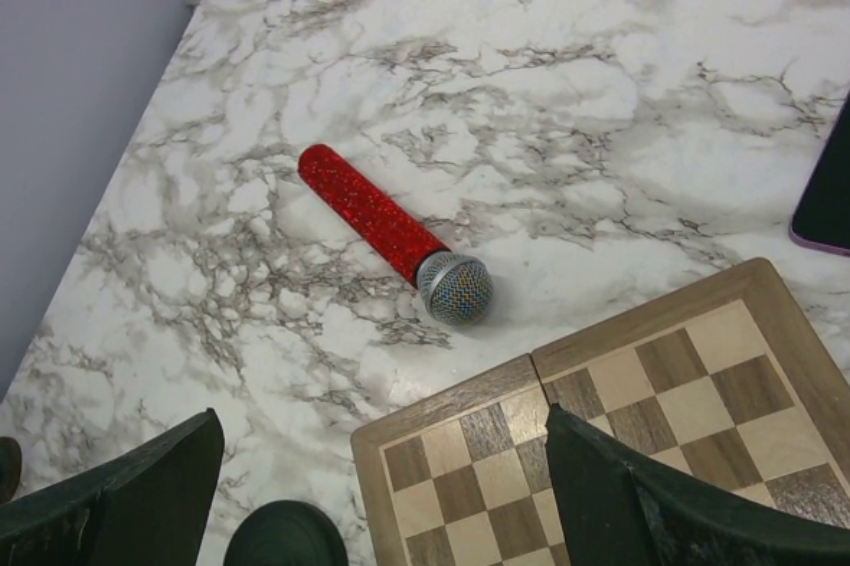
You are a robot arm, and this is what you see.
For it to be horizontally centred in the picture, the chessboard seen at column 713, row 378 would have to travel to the left.
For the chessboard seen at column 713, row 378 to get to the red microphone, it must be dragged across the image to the left.
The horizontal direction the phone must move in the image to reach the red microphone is left.
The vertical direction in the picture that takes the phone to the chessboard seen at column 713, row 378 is down.
